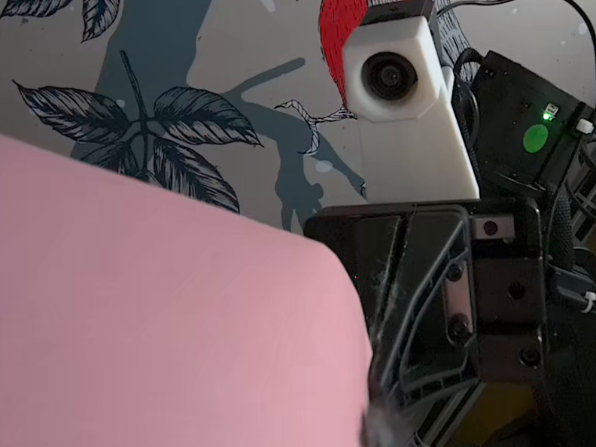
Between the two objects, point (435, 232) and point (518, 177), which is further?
point (518, 177)

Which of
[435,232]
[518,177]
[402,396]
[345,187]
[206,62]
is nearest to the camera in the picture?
[402,396]

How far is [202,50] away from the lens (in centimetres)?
59.2

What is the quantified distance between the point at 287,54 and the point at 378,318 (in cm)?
46.5

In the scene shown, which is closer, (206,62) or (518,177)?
(518,177)

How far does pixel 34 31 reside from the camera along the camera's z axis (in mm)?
594

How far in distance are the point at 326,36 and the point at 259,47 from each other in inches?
3.09

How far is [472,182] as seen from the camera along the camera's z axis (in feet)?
0.688

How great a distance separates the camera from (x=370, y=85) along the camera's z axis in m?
0.187

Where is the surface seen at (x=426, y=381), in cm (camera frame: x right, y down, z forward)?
(4.4, 4.9, 17.3)

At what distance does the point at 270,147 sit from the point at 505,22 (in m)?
0.317

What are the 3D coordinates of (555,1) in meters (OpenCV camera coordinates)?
(0.303, -0.244, 0.537)

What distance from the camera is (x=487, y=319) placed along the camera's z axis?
208 mm

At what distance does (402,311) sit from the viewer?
0.168 metres

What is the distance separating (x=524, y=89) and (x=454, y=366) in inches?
5.85

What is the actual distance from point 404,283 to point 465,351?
4.1cm

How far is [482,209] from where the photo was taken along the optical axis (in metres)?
0.208

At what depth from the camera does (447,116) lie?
0.631 feet

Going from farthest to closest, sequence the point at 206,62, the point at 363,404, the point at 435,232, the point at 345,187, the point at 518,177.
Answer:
the point at 345,187, the point at 206,62, the point at 518,177, the point at 435,232, the point at 363,404

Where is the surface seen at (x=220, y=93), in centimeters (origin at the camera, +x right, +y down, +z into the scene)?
(-9.0, -14.8, 61.1)

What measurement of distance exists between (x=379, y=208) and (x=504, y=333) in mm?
70

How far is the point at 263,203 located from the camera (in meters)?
0.666
